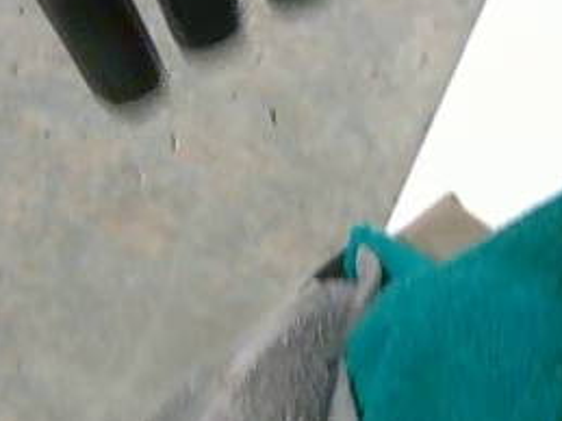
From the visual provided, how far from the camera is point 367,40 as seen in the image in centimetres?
56.8

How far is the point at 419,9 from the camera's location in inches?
22.34

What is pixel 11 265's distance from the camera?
57.1cm

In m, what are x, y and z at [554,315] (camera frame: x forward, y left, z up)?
(0.205, -0.068, -0.026)

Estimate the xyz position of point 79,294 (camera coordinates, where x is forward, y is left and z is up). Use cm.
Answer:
(57.9, 12.7, -5.5)

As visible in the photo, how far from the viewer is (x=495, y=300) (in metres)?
0.222

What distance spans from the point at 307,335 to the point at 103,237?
0.307 m

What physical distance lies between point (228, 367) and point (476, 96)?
276 millimetres

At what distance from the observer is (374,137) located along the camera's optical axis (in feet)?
1.900

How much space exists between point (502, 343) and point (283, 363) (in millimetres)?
91

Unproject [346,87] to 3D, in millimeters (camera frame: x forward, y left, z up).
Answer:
(572, -44, 81)

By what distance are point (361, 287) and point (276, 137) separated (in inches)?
9.15

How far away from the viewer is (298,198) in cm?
58.2

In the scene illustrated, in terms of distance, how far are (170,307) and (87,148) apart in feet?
0.376

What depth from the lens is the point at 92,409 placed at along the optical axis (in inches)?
23.33

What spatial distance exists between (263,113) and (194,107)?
4.4 centimetres

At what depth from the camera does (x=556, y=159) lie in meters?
0.356

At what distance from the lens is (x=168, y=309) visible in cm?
58.6
